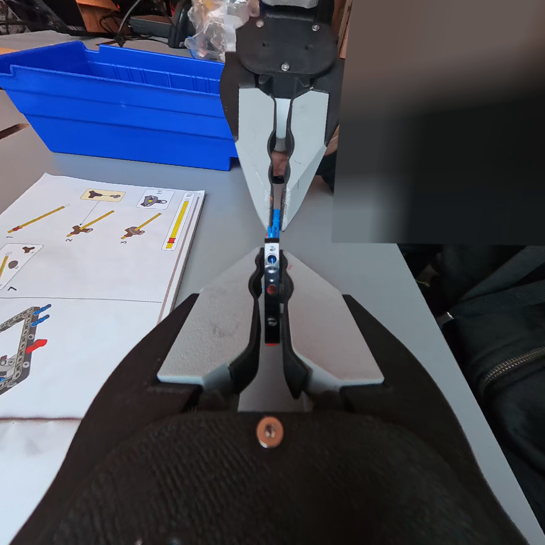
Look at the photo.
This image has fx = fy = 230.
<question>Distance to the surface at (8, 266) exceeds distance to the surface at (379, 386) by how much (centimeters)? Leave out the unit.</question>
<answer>13.7</answer>
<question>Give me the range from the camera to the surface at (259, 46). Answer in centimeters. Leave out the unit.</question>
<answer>16.2</answer>
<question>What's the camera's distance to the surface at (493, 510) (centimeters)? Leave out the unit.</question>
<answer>4.2</answer>
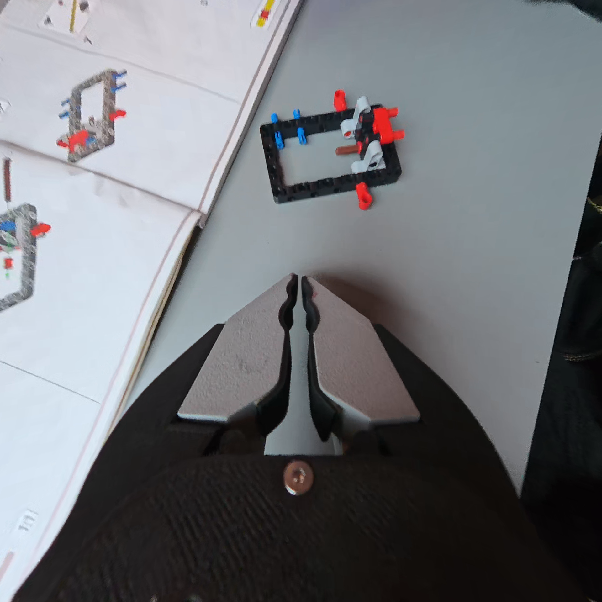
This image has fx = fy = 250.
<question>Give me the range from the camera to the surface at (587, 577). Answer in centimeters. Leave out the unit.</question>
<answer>14.1</answer>
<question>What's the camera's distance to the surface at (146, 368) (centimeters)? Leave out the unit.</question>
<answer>15.4</answer>
